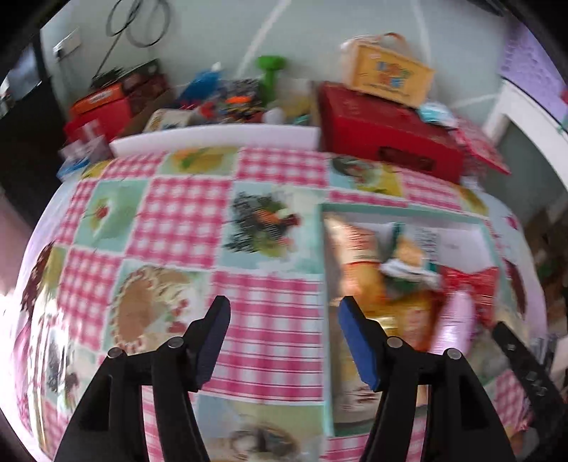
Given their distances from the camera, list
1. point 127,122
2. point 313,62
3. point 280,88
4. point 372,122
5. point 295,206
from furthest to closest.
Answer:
point 280,88, point 313,62, point 127,122, point 372,122, point 295,206

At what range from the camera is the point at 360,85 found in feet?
1.268

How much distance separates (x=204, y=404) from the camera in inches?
5.89

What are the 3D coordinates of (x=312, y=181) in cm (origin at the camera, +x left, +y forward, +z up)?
(-3.9, 28.1, 8.3)

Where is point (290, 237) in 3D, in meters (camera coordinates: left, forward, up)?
(-0.009, 0.246, 0.007)

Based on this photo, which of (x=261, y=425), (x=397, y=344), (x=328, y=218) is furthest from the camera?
(x=328, y=218)

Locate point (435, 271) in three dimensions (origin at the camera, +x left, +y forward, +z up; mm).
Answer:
(-139, 164, -25)

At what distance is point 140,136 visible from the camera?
304 millimetres

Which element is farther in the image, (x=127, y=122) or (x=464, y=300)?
(x=127, y=122)

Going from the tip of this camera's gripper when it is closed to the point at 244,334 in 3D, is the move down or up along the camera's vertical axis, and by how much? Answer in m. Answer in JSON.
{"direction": "down", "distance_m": 0.049}

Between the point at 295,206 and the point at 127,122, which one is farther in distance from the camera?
the point at 127,122

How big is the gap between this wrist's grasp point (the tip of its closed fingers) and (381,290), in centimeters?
9.7

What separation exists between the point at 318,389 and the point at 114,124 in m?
0.660

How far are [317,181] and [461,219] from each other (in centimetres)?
23.2

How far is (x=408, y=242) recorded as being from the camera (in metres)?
0.181

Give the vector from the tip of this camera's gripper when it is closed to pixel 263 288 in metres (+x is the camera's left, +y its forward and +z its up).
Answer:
(0.019, 0.083, -0.009)

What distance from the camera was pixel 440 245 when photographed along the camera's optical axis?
0.244 meters

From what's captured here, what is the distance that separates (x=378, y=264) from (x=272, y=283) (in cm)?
10.5

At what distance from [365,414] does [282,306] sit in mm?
133

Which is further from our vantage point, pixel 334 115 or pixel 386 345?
pixel 334 115

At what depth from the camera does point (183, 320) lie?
189 mm

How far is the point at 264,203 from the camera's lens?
0.263m

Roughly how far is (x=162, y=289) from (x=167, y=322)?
0.037m

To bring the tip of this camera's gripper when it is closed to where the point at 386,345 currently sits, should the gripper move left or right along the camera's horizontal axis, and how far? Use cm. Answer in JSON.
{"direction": "right", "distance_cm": 4.1}

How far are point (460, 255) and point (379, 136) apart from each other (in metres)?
0.258

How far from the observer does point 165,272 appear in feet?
0.703

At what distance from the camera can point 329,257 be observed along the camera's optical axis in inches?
9.00
